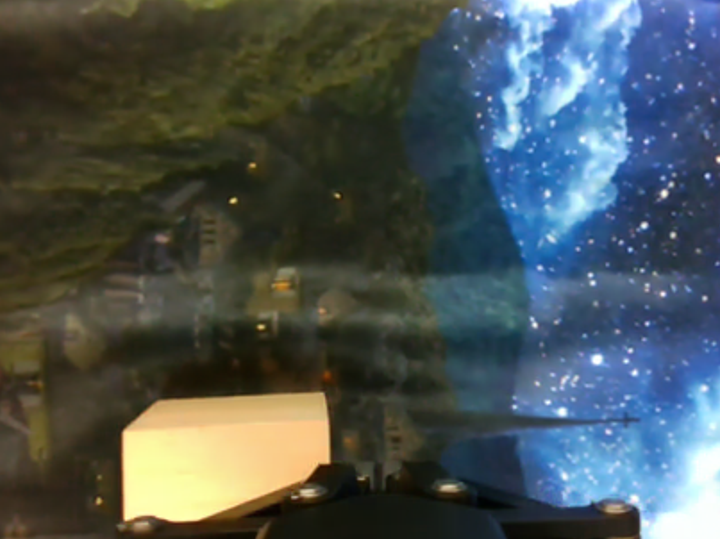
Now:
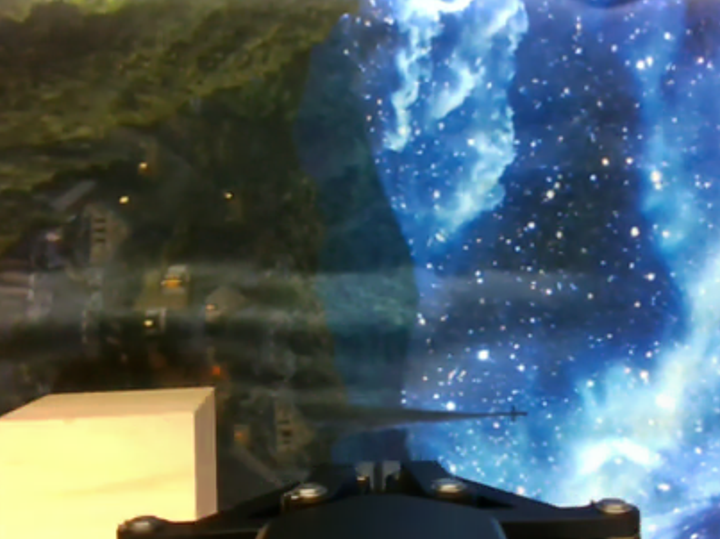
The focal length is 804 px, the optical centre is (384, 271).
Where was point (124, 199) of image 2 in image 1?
[233, 199]
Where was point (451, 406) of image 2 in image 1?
[562, 412]
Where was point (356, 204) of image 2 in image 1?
[466, 204]
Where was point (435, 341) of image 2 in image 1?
[548, 345]
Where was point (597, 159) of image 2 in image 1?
[711, 157]
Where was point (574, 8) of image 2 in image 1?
[687, 2]
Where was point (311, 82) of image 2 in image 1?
[421, 79]
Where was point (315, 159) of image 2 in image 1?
[425, 158]
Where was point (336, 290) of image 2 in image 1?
[447, 292]
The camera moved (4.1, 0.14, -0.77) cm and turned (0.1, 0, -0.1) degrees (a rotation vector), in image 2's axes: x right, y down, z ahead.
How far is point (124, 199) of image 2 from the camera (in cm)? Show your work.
In image 1: (233, 199)
Lens distortion: small
Corrected for the turn = (233, 199) rotated by (-0.1, 0, 0.1) degrees = (233, 200)
Shift in x = 233 - 124 = 109 px
Pixels from centre = 233 - 384 = -151 px
Depth = (focal length * move right - pixels from centre * move ahead) / shift = (804 * 4.1 - (-151) * (-0.77)) / 109 = (3296.4 - 116.27) / 109 = 3180.13 / 109 = 29.2 cm
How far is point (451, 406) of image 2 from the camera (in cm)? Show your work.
In image 1: (562, 412)
Lens distortion: small
Corrected for the turn = (562, 412) rotated by (-0.1, 0, 0.1) degrees = (562, 414)
Shift in x = 562 - 451 = 111 px
Pixels from centre = 562 - 384 = 178 px
Depth = (focal length * move right - pixels from centre * move ahead) / shift = (804 * 4.1 - 178 * (-0.77)) / 111 = (3296.4 - (-137.06)) / 111 = 3433.46 / 111 = 30.9 cm
